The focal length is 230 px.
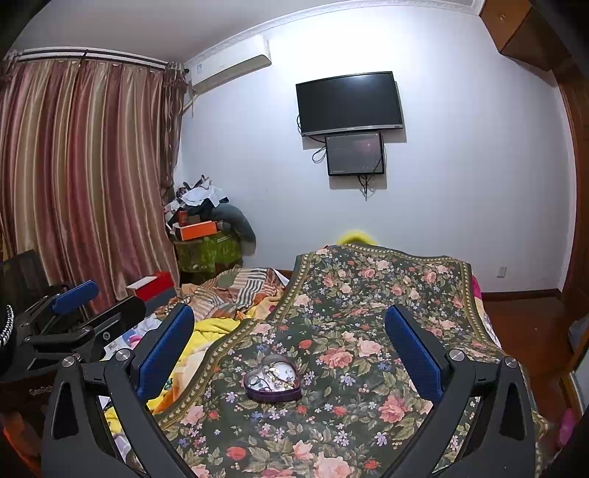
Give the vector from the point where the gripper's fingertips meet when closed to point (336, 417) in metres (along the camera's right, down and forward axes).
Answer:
(0.079, 0.248, 0.155)

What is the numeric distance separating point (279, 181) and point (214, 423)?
5.528 feet

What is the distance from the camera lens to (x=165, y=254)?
5.700ft

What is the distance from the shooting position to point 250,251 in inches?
81.25

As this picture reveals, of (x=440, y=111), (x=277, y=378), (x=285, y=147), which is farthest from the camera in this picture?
(x=285, y=147)

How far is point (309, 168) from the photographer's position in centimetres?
164.1

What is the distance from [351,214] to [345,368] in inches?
53.80

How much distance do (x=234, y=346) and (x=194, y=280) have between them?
1.566 meters

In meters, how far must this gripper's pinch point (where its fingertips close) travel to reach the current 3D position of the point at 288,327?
0.427

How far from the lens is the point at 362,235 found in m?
1.611

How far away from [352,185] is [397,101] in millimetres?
702

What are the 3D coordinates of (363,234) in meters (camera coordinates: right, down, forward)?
(0.559, -0.064, 1.609)

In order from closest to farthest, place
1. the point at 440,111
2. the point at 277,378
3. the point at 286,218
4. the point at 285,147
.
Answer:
the point at 277,378, the point at 440,111, the point at 285,147, the point at 286,218

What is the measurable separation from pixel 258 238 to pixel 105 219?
133.3cm

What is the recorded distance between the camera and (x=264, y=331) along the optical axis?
0.513 m

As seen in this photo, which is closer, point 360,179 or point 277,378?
point 277,378

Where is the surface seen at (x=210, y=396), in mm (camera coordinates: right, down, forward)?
(-146, 291, 343)

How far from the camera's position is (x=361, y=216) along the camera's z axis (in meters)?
1.581

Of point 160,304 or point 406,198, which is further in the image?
point 406,198

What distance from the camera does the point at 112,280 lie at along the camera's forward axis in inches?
54.27

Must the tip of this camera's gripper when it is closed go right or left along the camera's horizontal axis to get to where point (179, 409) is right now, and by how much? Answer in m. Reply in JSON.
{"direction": "left", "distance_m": 0.215}

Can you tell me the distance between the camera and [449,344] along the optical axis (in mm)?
459

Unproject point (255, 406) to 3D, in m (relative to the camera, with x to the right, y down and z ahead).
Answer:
(-0.054, 0.282, 0.316)

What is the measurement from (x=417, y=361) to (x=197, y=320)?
3.065 ft

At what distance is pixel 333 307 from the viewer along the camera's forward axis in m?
0.725

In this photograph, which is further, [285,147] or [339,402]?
[285,147]

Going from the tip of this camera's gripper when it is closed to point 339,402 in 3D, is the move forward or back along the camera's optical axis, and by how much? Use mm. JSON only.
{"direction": "forward", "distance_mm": 184}
